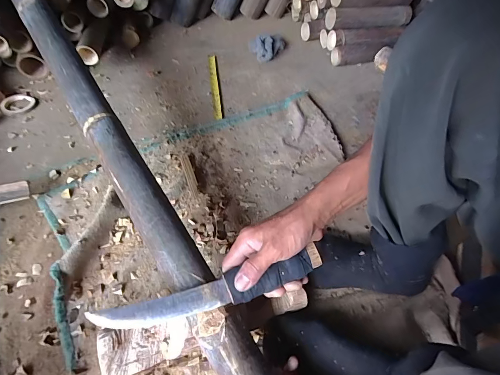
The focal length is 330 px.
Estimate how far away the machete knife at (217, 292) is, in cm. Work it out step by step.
Edge pixels: (98, 326), (320, 258)
Actual span across the line of sight ≈ 29.8 cm
Span in pixels = √((320 − 98)² + (326 − 258)²) = 232 px
Depth = focal length × actual span ÷ span in pixels = 330 × 29.8 ÷ 232 = 42.4 cm
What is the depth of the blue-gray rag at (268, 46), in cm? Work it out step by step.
Edge pixels: (250, 45), (286, 45)
Actual span across the line of sight ≈ 11.1 cm
Span in pixels = 286 − 250 = 36 px
Depth = focal length × actual span ÷ span in pixels = 330 × 11.1 ÷ 36 = 101.8 cm
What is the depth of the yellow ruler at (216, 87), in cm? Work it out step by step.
Edge pixels: (211, 55), (219, 119)
Actual span across the line of sight ≈ 18.3 cm
Span in pixels = √((219 − 211)² + (119 − 55)²) = 64 px
Depth = focal length × actual span ÷ span in pixels = 330 × 18.3 ÷ 64 = 94.4 cm
